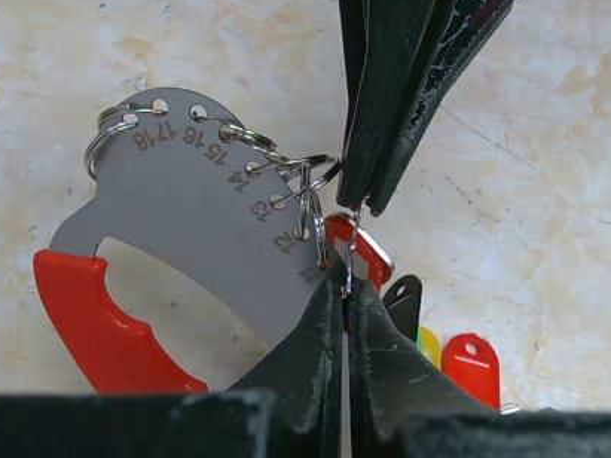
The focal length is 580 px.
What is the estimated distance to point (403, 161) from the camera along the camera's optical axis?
13.4cm

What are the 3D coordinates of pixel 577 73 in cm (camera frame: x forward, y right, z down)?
(31.3, 15.2, -8.7)

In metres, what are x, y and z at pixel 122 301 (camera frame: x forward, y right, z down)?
(0.231, -0.071, 0.028)

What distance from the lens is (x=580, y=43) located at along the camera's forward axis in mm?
326

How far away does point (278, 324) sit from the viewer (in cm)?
15.8

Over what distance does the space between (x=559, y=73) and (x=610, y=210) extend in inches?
3.55

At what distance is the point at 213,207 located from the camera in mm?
147

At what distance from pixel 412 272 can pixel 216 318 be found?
0.083 metres

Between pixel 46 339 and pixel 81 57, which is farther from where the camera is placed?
pixel 81 57

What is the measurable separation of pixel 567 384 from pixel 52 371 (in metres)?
0.194

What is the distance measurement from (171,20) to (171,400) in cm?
31.1

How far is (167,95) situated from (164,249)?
40 mm

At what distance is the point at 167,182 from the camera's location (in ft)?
0.482

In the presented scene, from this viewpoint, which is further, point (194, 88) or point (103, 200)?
point (194, 88)

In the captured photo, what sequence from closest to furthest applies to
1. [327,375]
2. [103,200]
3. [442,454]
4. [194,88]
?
[442,454] < [327,375] < [103,200] < [194,88]

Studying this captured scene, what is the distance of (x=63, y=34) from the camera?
304mm

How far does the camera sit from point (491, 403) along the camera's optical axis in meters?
0.208

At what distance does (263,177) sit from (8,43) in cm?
22.4

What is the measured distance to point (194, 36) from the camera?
30.9cm

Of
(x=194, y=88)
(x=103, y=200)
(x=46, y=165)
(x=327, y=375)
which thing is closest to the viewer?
(x=327, y=375)

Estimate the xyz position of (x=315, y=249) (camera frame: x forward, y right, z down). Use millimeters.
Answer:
(148, 3, 5)

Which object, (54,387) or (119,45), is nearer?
(54,387)

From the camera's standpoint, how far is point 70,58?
296 millimetres
